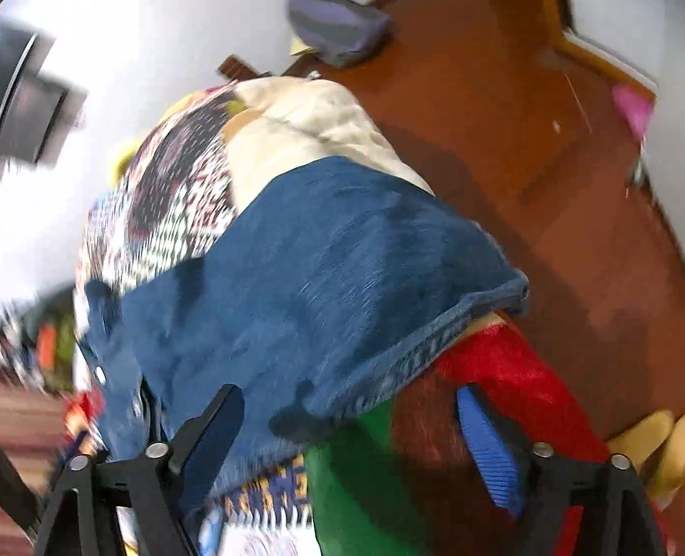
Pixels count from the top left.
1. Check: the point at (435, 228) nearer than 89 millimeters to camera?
No
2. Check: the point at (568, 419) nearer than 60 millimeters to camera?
No
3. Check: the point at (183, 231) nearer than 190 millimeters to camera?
No
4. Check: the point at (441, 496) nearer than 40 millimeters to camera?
No
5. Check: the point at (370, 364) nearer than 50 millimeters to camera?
No
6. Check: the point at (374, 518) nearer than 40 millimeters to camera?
No
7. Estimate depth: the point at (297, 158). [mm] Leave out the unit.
215
